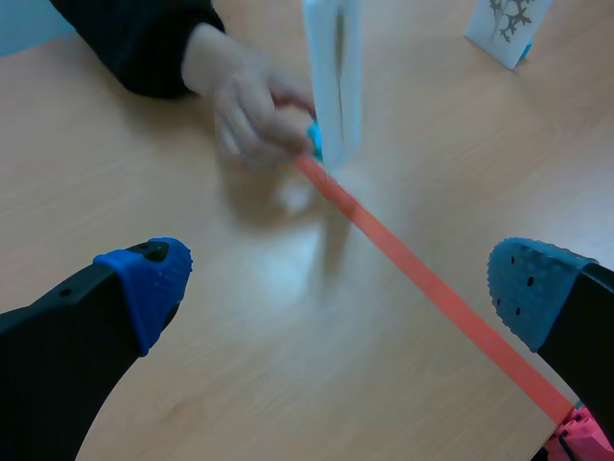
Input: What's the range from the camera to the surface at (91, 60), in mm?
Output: 455
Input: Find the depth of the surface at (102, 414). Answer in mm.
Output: 263
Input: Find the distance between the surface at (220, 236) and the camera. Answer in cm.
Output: 33.4
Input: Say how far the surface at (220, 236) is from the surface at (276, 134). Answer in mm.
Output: 102
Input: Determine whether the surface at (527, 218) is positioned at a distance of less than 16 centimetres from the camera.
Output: no
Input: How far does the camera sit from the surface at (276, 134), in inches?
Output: 11.9
